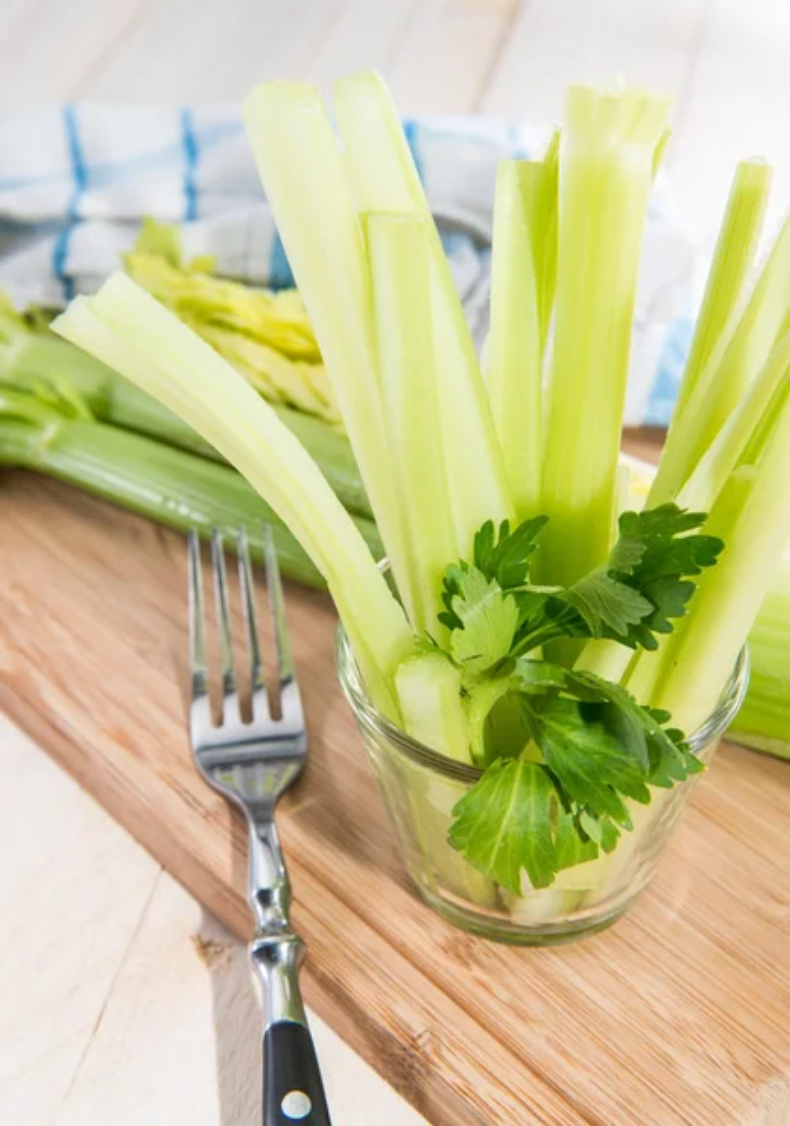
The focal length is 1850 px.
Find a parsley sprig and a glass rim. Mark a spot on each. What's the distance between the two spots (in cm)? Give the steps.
Parsley sprig: at (562, 708), depth ≈ 35.8 cm
Glass rim: at (477, 774), depth ≈ 37.2 cm
Gap across the image ≈ 2.1 cm
Depth gap = 37.2 − 35.8 = 1.4 cm
Total distance = √(gap across the image² + depth gap²) = √(2.1² + 1.4²) = 2.5 cm
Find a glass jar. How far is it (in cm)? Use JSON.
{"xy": [470, 888], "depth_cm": 40.6}
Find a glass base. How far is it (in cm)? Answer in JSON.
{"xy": [518, 928], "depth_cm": 40.9}
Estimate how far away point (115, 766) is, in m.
0.454
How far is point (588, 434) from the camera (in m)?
0.384
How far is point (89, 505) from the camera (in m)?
0.563
